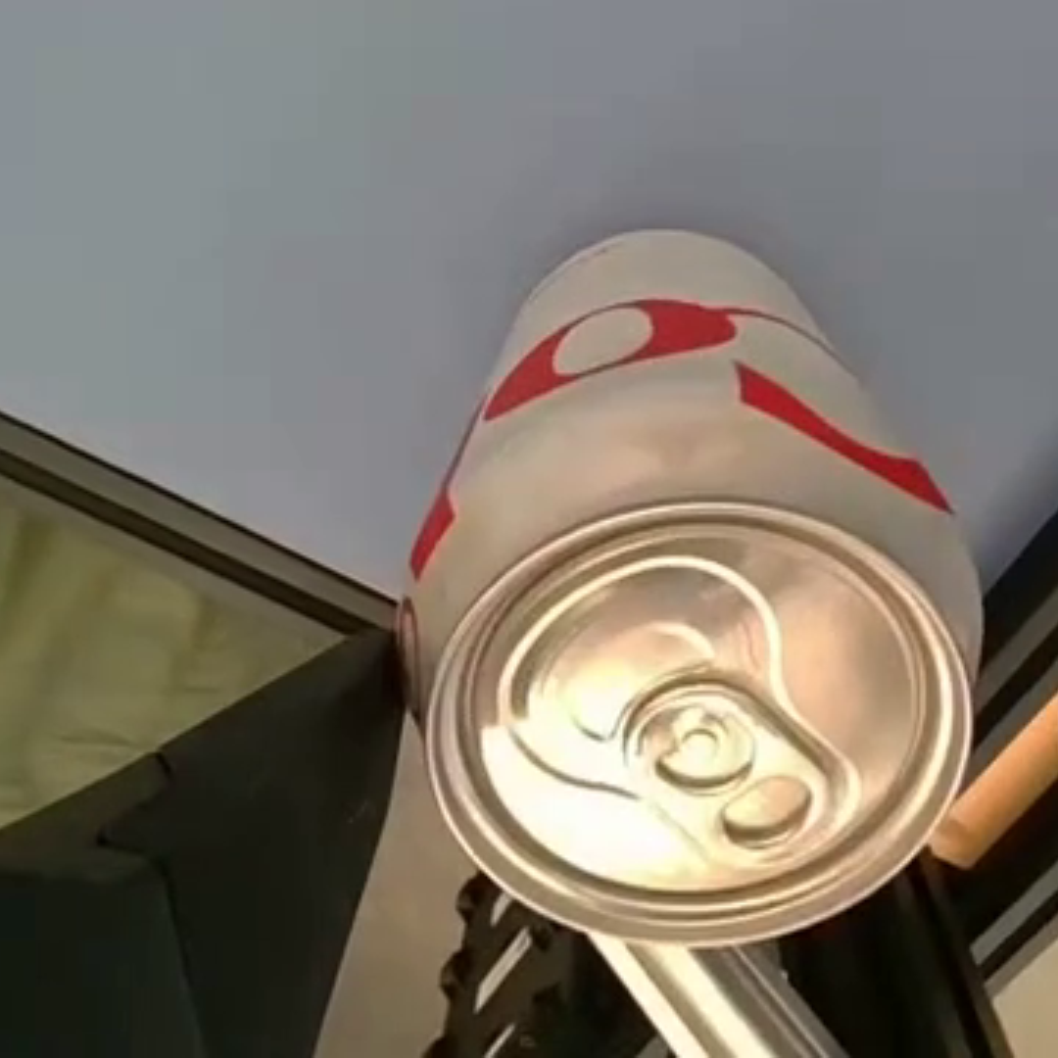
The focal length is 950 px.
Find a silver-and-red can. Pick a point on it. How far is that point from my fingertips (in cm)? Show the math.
Where the fingertips would meet: at (749, 696), depth ≈ 10.9 cm
Silver-and-red can: at (692, 648), depth ≈ 9.5 cm
Forward = object depth - fingertip depth = 9.5 - 10.9 = -1.4 cm
Right of the fingertips ≈ -0.7 cm
Down from the fingertips ≈ -0.7 cm
Distance = √(forward² + right² + down²) = √((-1.4)² + (-0.7)² + (-0.7)²) = 1.7 cm
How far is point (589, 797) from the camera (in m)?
0.101
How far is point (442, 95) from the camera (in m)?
0.172
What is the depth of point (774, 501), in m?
0.090
